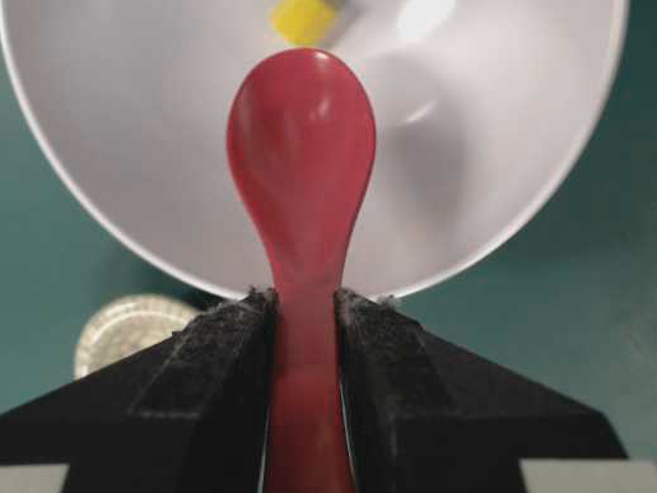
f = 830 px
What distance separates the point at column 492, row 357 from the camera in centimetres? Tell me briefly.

Looks like 28.5 cm.

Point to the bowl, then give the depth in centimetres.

column 108, row 111, 22.6 cm

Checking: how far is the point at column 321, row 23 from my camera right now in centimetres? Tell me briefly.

Around 24.3 cm.

